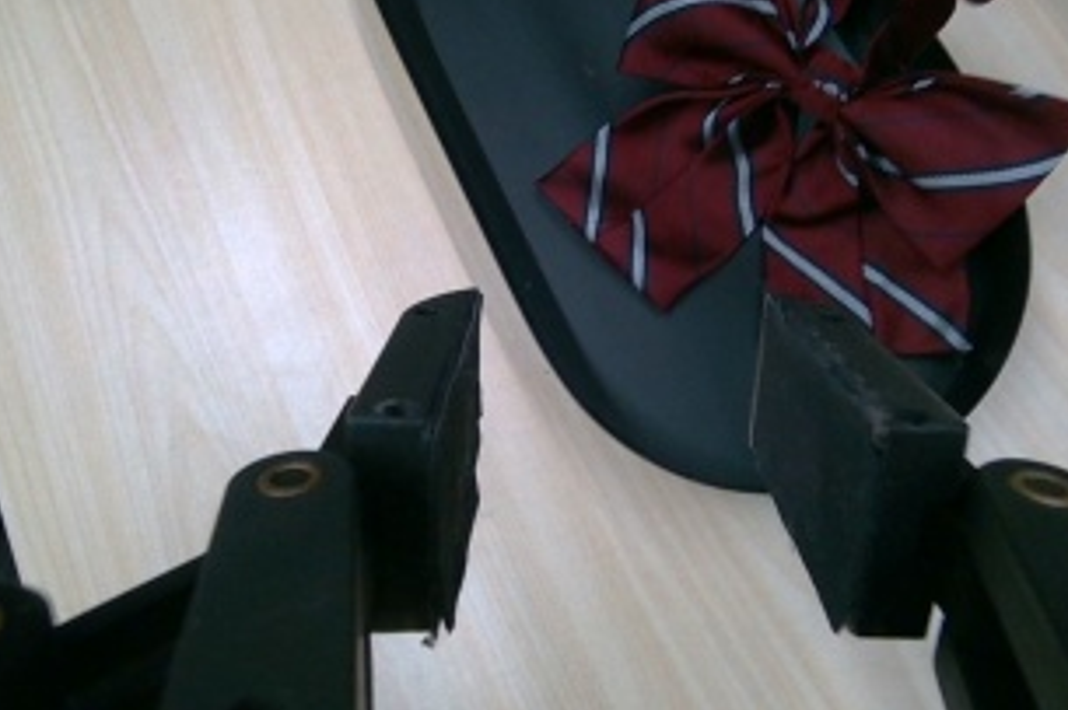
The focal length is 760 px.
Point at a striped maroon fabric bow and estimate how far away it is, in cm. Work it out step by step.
Position in the image: (863, 162)
Edges: (635, 12), (1015, 208)
Apparent span = √((1015 − 635)² + (208 − 12)²) = 428 px
Physical span ≈ 12.6 cm
Depth = focal length × physical span ÷ apparent span = 760 × 12.6 ÷ 428 = 22.4 cm
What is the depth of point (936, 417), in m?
0.069
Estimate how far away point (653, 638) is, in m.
0.235
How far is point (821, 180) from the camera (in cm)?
24.1
